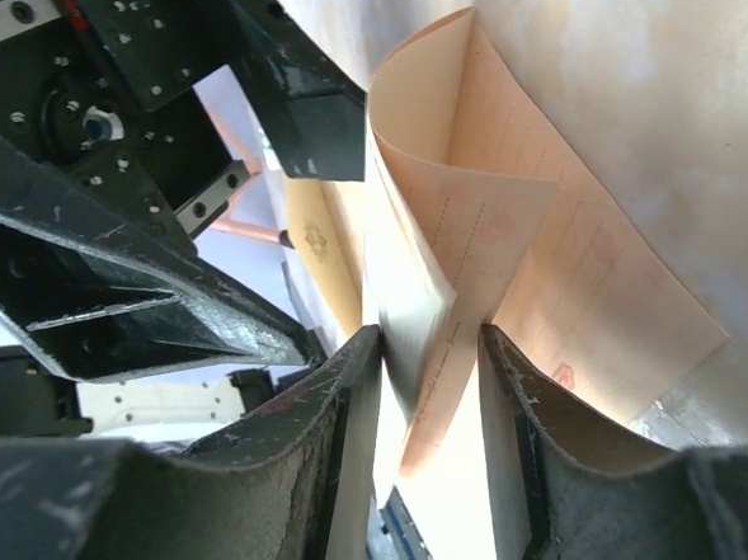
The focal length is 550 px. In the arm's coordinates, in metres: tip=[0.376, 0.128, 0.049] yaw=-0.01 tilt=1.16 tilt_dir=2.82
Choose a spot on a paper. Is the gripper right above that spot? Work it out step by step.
Paper: at (554, 273)
Spot straight below the gripper: (532, 304)
Offset right in the picture ≈ 0.009 m
Offset up in the picture ≈ 0.016 m
Picture right, in the arm's axes = (cos(yaw), sin(yaw)) = (cos(-0.01), sin(-0.01)) = (1.000, -0.010)
Picture up, in the arm's axes = (-sin(yaw), cos(yaw)) = (0.010, 1.000)
Move = offset right · picture right + offset up · picture up = 0.009 · (1.000, -0.010) + 0.016 · (0.010, 1.000) = (0.009, 0.016) m
New position = tip + move = (0.376, 0.128) + (0.009, 0.016) = (0.385, 0.144) m
Distance to move = √(0.009² + 0.016²) = 0.018 m
Lined up (within 0.02 m)? 0.018 < 0.02, so yes
